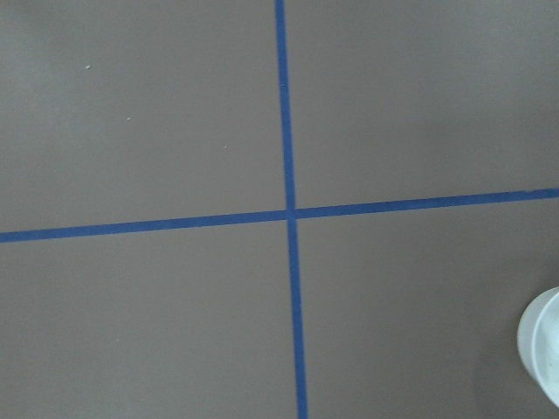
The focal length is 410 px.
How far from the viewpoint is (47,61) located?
42.5cm

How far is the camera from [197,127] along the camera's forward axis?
0.415 m

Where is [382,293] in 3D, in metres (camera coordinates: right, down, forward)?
(0.101, 0.081, 0.398)

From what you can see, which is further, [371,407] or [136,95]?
[136,95]

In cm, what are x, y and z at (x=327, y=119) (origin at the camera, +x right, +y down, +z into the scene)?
(4.8, -9.4, 41.2)

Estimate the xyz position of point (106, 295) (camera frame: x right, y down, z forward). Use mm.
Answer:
(-173, 84, 406)

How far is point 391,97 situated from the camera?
41.2 centimetres

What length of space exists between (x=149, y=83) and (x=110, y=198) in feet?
0.413

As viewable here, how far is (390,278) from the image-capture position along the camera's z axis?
0.399m

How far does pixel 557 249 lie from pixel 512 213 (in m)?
0.055

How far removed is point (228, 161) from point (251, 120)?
0.049 metres

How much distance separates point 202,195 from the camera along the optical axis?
0.410 m

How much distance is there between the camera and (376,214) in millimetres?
404

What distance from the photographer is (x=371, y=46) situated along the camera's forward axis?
41.6 cm

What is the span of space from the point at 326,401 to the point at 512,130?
0.326 m

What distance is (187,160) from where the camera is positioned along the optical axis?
0.413 meters

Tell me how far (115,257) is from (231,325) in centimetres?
13.5

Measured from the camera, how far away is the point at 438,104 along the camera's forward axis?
0.410 m

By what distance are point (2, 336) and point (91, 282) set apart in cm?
10.5
